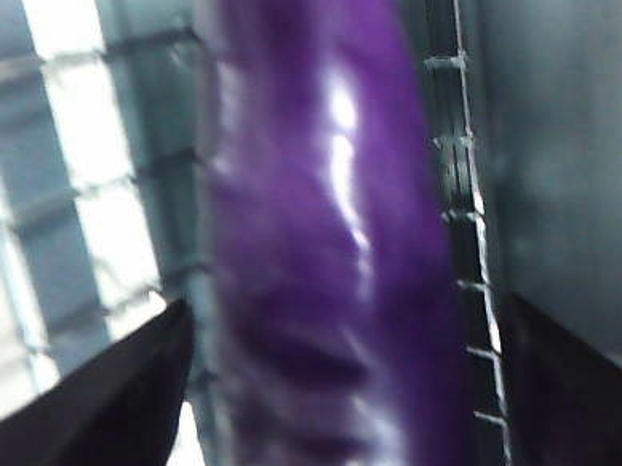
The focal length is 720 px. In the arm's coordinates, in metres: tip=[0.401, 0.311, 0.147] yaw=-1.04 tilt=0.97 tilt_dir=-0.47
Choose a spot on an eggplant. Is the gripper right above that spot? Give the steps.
Eggplant: pixel (344, 394)
Where the gripper would land: (351, 321)
Offset right in the picture ≈ -0.006 m
Offset up in the picture ≈ -0.010 m
Picture right, in the arm's axes = (cos(yaw), sin(yaw)) = (cos(-1.04), sin(-1.04)) = (0.506, -0.862)
Picture up, in the arm's axes = (-sin(yaw), cos(yaw)) = (0.862, 0.506)
Move = offset right × picture right + offset up × picture up = -0.006 × (0.506, -0.862) + (-0.010) × (0.862, 0.506) = (-0.012, 0.000) m
Target = tip + move = (0.401, 0.311) + (-0.012, 0.000) = (0.389, 0.311) m
Distance to move = √((-0.012)² + 0.000²) = 0.012 m
Lined up (within 0.02 m)? 0.012 < 0.02, so yes
